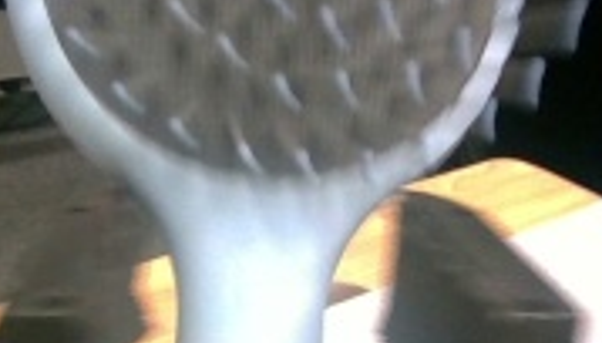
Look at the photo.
Operator: Farther one, point x=492, y=173 or point x=422, y=68?
Robot: Point x=492, y=173.
Operator: Farther one, point x=327, y=216 or point x=529, y=250?
Robot: Point x=529, y=250.
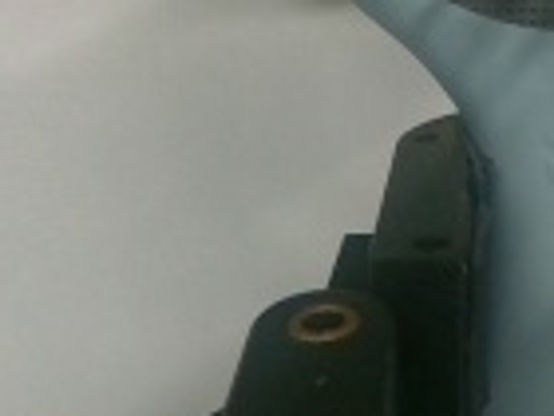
Operator: Farther one, point x=140, y=85 or point x=552, y=41?
Robot: Point x=140, y=85.
Operator: Farther one, point x=401, y=295 or point x=377, y=188?
Robot: Point x=377, y=188.
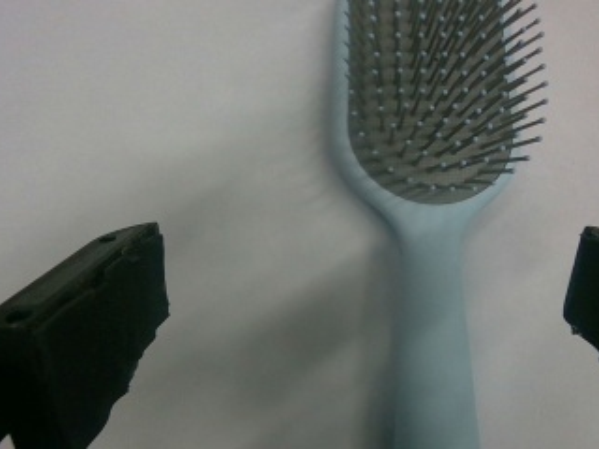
Operator: Farther one, point x=240, y=289 or the handle seen at x=427, y=317?
Robot: Point x=240, y=289.
Operator: Farther one, point x=270, y=410 or point x=51, y=384?
Robot: Point x=270, y=410.
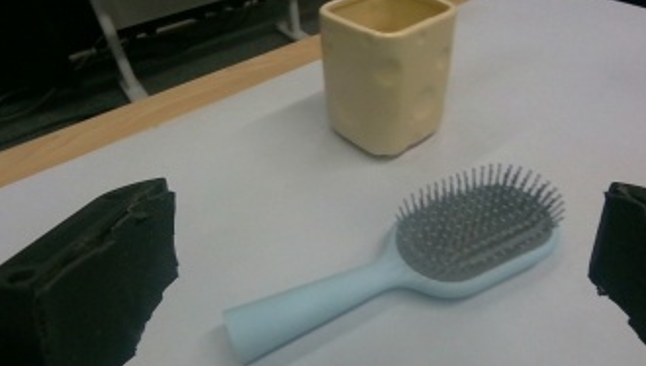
Operator: Farther one, the brush seen at x=417, y=263 or point x=198, y=257?
Robot: Point x=198, y=257.
Operator: Farther one, point x=267, y=12 or point x=28, y=73?
Robot: Point x=267, y=12.
